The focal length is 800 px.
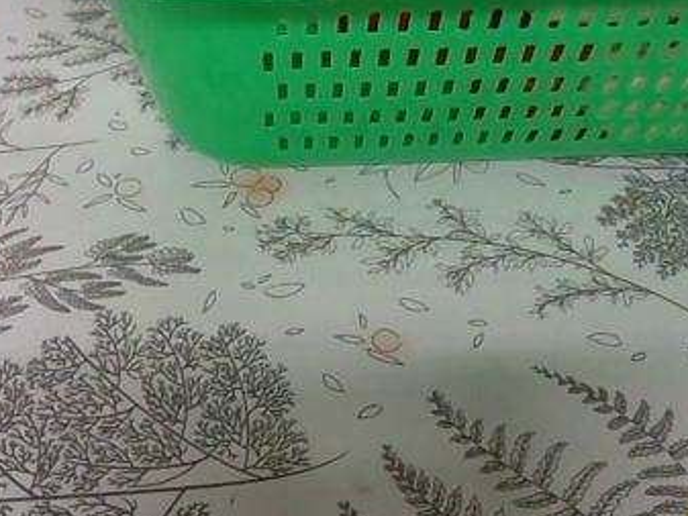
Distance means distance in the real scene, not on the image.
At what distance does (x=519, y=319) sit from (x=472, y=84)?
0.212 ft

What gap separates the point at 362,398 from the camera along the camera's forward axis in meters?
0.204

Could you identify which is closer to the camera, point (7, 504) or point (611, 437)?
point (7, 504)

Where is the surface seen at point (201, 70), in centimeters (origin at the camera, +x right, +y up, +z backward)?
(-3.7, 4.8, -20.1)

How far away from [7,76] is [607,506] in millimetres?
234

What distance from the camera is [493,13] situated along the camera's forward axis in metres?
0.188

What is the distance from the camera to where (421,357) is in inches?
8.38

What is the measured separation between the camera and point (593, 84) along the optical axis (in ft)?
0.712

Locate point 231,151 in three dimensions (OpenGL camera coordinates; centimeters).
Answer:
(-3.4, 3.2, -23.9)

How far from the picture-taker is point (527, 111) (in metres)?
0.229

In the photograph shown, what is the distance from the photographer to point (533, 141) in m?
0.241

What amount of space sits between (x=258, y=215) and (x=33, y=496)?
0.101 meters

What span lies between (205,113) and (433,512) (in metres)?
0.121

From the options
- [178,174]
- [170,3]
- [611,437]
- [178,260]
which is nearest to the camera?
[170,3]

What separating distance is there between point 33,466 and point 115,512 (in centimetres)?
2.4

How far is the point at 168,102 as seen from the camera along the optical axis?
227mm

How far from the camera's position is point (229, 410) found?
200 millimetres

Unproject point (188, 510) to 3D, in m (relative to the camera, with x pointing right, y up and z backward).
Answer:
(-0.036, -0.059, -0.184)

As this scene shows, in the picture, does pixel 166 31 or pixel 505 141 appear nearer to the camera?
pixel 166 31

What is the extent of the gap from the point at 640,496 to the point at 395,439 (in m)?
0.058

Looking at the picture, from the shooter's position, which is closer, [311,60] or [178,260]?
[311,60]

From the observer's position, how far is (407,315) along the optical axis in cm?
22.1

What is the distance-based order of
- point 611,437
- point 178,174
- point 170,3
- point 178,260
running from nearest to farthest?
1. point 170,3
2. point 611,437
3. point 178,260
4. point 178,174
